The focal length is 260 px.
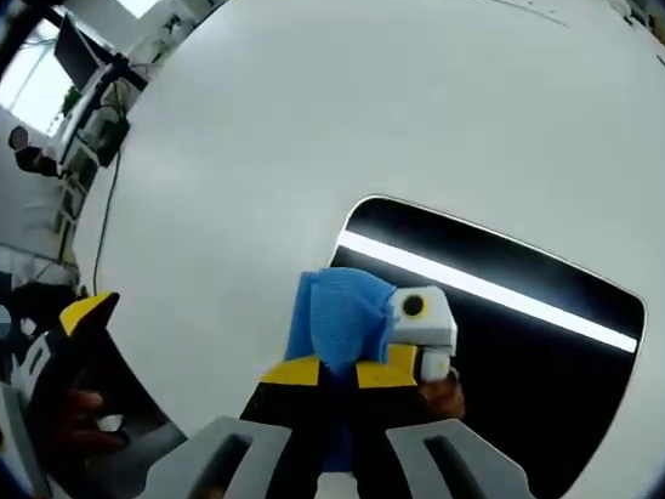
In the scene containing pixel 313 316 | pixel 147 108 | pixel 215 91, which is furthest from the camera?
pixel 147 108

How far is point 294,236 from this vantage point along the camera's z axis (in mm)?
162

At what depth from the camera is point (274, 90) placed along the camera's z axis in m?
0.204

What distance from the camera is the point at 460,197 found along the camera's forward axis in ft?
0.442

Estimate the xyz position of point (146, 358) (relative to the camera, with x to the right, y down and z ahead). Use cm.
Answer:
(-18.2, 10.9, 18.6)

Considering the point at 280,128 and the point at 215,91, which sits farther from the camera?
the point at 215,91

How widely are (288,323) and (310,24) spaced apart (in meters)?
0.330

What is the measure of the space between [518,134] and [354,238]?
0.450 ft

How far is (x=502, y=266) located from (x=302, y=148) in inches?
5.99

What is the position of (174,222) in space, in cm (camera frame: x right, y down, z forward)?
(-14.7, -2.4, 20.5)

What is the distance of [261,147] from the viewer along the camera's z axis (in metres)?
0.189

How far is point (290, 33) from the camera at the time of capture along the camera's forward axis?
23.0 cm

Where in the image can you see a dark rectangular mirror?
(505,335)

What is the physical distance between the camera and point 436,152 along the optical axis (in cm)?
14.5

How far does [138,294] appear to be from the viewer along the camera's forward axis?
0.205m

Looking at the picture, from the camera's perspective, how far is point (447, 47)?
0.159m

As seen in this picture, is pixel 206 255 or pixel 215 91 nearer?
pixel 206 255

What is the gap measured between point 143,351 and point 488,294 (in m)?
0.288
